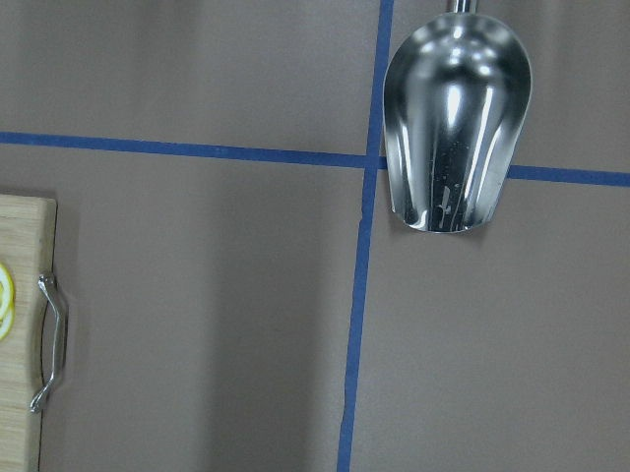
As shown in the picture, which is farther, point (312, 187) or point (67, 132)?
point (67, 132)

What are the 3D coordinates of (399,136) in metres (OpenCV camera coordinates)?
(0.058, -0.069, 0.320)

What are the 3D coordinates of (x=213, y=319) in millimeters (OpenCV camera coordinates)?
(-84, 69, 370)

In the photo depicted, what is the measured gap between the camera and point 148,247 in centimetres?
37.6

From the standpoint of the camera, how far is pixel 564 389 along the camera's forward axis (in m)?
0.337

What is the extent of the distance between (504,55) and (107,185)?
31.8cm

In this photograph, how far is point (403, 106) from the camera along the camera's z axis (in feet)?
1.032

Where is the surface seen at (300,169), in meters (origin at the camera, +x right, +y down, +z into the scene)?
(-0.012, -0.051, 0.359)

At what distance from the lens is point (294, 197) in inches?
14.18

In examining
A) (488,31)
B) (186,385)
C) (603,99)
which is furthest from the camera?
(186,385)

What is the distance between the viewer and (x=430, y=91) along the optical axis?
308 mm

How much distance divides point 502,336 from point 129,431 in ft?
1.023

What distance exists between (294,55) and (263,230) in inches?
5.52

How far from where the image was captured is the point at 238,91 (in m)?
0.364

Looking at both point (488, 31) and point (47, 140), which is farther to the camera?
point (47, 140)

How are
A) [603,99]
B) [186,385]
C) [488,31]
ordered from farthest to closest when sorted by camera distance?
[186,385] > [603,99] > [488,31]

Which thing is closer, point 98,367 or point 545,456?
point 545,456

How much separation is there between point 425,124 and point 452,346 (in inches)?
6.58

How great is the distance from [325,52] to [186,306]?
9.11 inches

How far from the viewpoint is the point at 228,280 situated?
368mm

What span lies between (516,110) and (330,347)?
21.8cm

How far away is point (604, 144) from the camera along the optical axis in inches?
13.00

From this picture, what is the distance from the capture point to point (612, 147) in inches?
12.98
